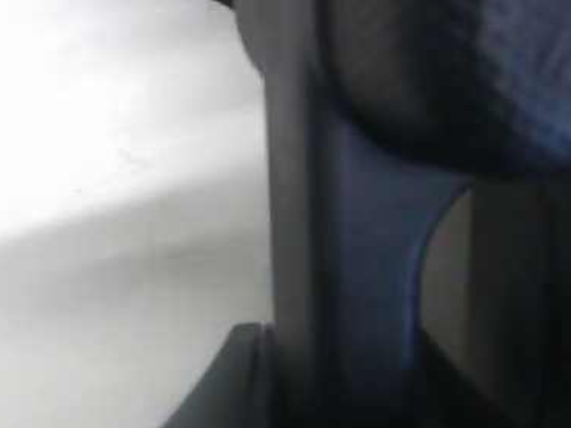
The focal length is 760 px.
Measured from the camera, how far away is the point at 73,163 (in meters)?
0.170

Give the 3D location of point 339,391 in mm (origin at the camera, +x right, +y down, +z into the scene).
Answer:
(6, 20, 85)

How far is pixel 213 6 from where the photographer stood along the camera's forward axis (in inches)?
6.41

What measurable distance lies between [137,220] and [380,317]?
0.335 feet

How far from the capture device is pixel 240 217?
177mm

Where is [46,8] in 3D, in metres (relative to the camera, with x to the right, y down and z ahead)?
(-0.049, -0.043, 0.161)

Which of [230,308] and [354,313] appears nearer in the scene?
[354,313]

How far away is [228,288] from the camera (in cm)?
18.1

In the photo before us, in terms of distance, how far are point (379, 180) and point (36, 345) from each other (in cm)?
12.8

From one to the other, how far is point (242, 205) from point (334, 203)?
0.322ft

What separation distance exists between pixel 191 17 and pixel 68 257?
0.201ft

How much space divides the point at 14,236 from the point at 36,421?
4.7cm

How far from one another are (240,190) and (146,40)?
0.126ft

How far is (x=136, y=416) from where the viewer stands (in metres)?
0.189

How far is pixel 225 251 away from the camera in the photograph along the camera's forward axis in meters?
0.179

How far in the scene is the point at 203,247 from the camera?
0.178 meters

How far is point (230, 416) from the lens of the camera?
0.294ft

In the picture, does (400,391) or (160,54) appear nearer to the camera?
(400,391)

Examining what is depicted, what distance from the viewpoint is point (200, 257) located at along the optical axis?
0.179 m

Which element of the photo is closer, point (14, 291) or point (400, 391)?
point (400, 391)

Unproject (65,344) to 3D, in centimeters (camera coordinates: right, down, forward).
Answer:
(-5.2, 3.1, 18.2)
